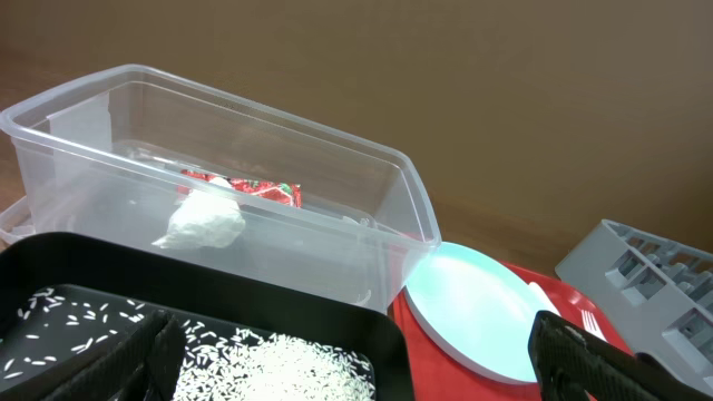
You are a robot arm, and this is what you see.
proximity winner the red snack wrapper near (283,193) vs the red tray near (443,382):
the red tray
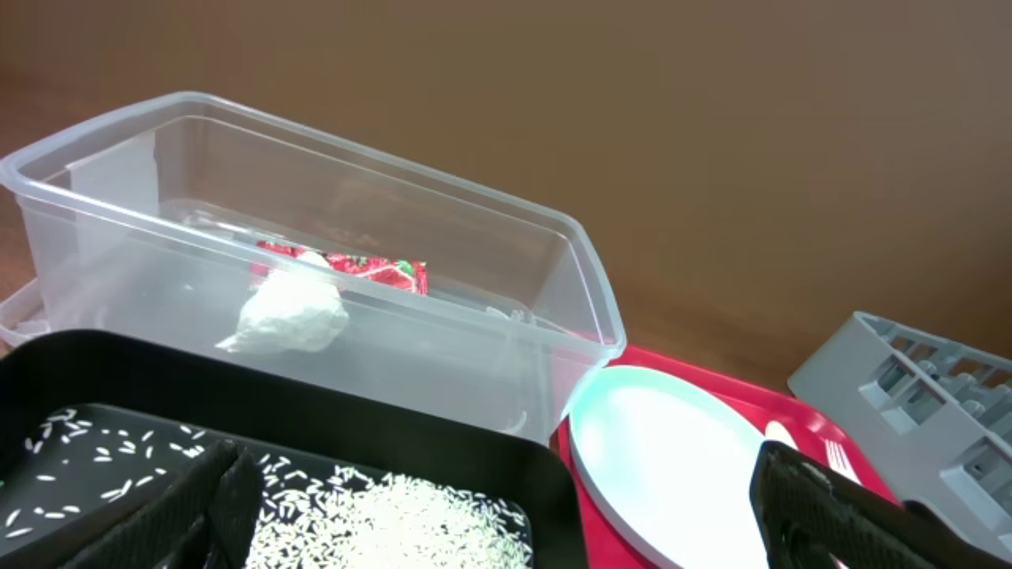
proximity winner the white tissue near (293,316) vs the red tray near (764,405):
the white tissue
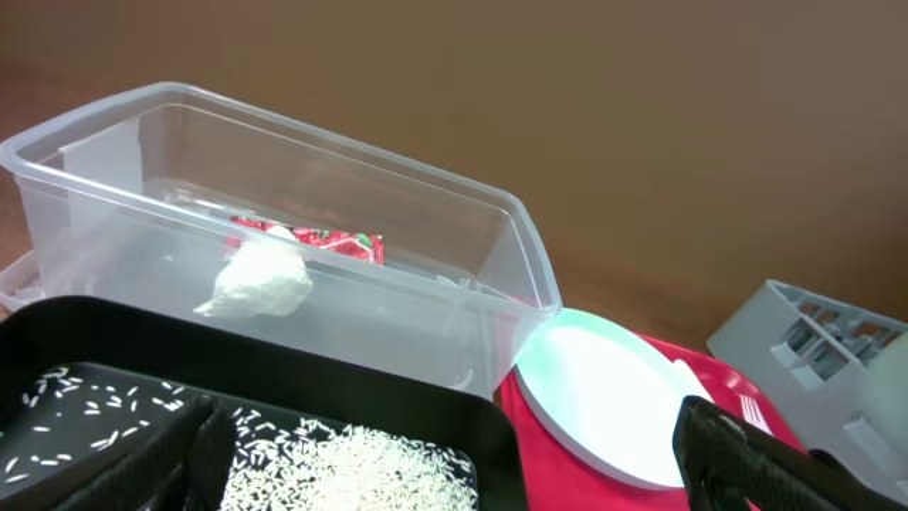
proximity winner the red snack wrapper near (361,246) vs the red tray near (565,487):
the red tray
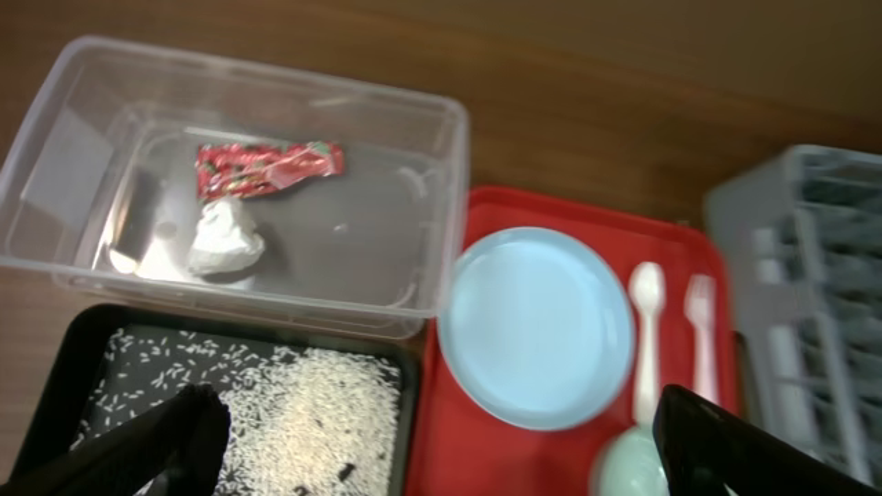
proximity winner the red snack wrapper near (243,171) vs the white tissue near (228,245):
the white tissue
